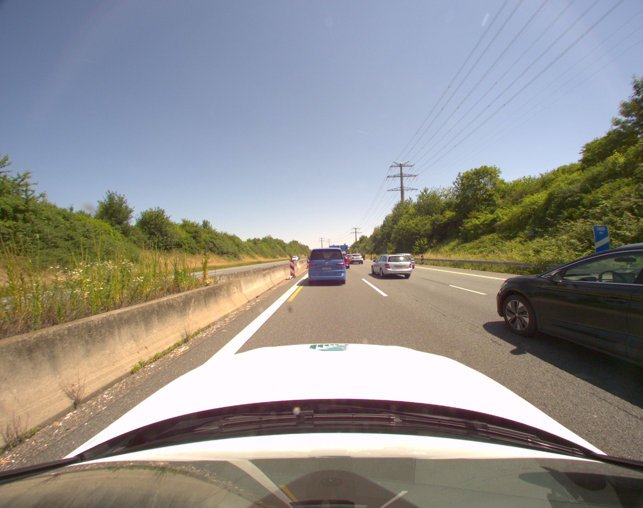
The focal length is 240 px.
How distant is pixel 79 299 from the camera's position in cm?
320

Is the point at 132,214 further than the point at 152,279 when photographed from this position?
Yes

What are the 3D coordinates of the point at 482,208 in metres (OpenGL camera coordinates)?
(21.66, 5.98, -33.35)

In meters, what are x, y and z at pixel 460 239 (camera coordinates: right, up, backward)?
(19.00, 1.83, -33.95)

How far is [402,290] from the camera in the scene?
9674 mm

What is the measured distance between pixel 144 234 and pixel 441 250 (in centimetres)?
4572

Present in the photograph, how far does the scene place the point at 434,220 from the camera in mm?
41846

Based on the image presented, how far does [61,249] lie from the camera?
2268cm

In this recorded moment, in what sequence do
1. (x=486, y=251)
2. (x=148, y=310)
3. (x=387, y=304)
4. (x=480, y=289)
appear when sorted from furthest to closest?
(x=486, y=251) → (x=480, y=289) → (x=387, y=304) → (x=148, y=310)

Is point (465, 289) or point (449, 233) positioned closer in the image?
point (465, 289)

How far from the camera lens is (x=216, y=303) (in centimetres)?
594

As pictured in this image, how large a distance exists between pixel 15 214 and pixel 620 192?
4659 cm

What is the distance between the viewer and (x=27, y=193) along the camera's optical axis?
22.1 m

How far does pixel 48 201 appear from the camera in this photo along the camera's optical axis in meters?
28.5

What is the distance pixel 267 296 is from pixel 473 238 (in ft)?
96.7

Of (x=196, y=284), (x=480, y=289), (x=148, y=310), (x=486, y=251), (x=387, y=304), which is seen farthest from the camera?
(x=486, y=251)

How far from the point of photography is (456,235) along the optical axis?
37.7 metres

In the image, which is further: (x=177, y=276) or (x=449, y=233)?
(x=449, y=233)

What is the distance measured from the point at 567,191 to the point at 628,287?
2326 centimetres

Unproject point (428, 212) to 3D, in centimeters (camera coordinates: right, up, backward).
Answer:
(2098, 813, -4938)

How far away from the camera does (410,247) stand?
147 feet

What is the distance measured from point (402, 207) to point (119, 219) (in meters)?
60.0

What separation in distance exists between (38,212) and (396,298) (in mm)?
33227
